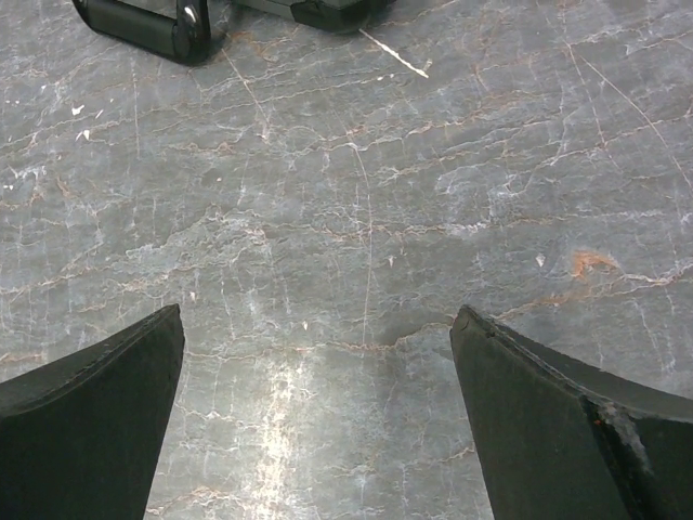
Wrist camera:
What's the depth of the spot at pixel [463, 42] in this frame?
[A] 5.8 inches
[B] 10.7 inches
[B]
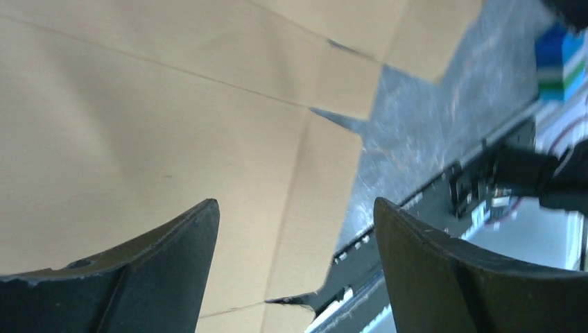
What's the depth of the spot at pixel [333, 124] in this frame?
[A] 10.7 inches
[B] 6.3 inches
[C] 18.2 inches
[A]
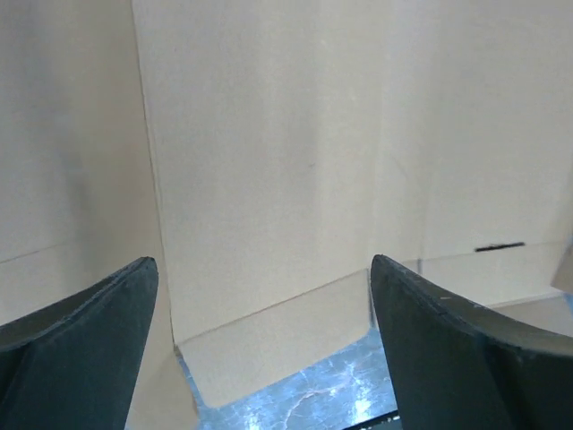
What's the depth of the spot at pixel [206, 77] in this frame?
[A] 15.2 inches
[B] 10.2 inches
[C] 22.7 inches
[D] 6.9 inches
[B]
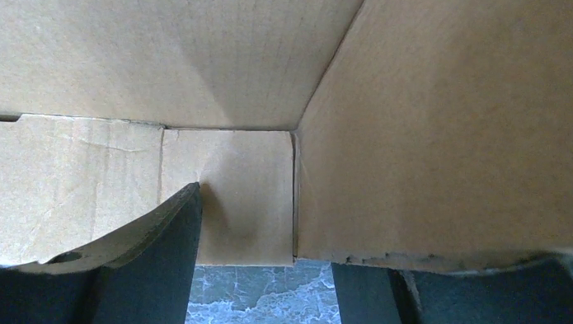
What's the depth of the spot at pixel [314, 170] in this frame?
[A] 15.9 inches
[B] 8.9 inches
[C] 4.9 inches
[C]
